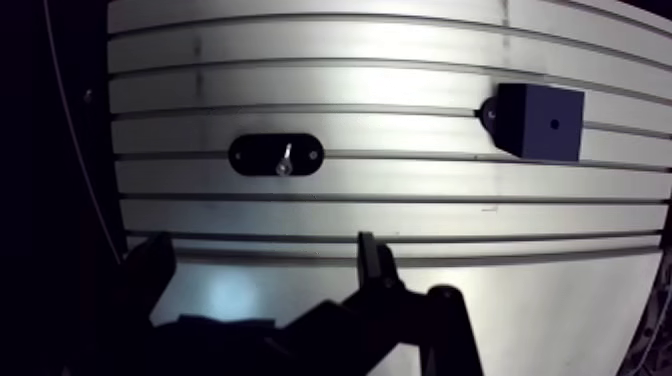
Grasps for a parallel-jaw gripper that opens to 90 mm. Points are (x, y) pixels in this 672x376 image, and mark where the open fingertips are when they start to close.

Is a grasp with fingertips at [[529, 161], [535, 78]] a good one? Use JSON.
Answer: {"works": true}

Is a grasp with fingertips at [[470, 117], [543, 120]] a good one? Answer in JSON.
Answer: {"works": false, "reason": "finger_hits_object"}

